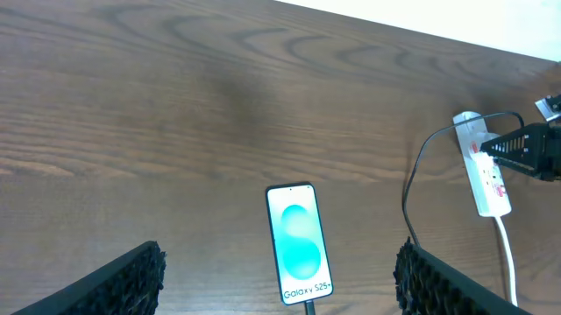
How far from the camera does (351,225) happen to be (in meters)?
0.44

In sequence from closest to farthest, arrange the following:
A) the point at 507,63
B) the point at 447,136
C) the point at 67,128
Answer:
the point at 67,128, the point at 447,136, the point at 507,63

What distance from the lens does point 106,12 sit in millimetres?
426

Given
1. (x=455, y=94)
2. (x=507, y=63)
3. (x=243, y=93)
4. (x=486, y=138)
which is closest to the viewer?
(x=243, y=93)

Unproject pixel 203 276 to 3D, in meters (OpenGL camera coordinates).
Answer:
(-0.100, -0.151, -0.358)

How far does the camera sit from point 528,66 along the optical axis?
2.411 ft

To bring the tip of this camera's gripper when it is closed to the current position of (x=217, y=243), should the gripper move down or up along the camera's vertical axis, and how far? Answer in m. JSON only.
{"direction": "down", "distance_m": 0.080}

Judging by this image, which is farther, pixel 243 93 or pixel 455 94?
pixel 455 94

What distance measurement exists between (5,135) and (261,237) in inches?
13.33

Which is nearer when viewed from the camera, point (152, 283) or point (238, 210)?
point (152, 283)

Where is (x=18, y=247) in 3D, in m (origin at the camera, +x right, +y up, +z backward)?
(-0.291, -0.099, -0.311)

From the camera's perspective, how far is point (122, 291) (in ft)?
0.24

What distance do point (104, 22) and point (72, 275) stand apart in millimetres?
352

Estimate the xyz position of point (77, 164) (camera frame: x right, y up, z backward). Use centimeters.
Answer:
(-25.7, -0.9, -35.3)

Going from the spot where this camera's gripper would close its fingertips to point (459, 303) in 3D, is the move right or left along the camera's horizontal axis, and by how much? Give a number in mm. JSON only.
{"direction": "right", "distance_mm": 41}

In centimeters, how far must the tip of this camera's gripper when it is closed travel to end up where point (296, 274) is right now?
31.7

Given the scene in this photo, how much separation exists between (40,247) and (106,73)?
23.7cm

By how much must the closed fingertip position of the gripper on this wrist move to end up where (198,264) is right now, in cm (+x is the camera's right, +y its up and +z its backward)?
(-10.6, -10.2, -26.5)

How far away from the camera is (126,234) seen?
1.135 ft

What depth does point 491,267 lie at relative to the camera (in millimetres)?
496

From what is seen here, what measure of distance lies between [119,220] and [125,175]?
0.186 ft

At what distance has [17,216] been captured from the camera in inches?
12.57

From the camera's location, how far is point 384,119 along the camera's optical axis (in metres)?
0.53

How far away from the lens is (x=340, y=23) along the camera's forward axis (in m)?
0.57

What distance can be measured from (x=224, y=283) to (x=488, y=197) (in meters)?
0.48

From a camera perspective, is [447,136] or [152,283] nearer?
[152,283]

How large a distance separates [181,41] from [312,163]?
0.28m
